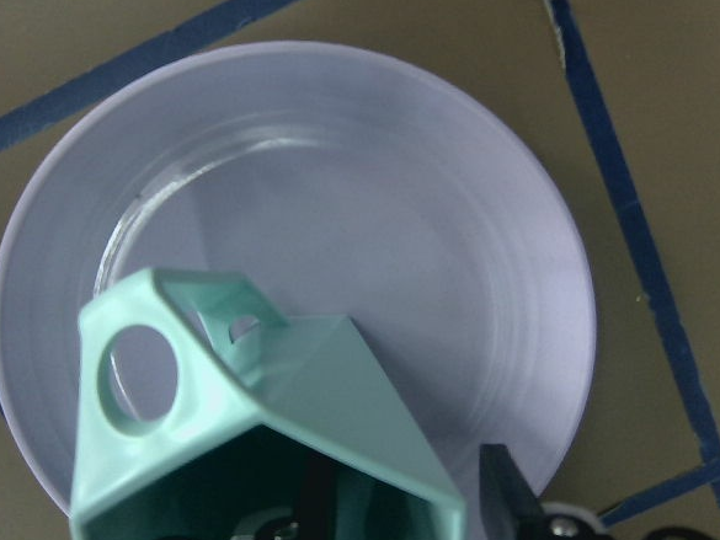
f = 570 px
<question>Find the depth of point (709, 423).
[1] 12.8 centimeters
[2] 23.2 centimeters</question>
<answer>2</answer>
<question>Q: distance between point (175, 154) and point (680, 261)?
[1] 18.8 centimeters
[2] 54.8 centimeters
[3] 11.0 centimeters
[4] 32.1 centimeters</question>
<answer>1</answer>
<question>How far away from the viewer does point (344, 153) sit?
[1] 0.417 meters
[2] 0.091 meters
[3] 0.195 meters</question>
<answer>3</answer>
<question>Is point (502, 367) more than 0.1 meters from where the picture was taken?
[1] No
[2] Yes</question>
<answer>2</answer>
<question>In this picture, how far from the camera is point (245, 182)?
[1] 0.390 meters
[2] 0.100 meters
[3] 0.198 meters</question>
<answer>3</answer>
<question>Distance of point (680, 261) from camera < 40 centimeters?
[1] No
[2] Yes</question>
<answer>2</answer>
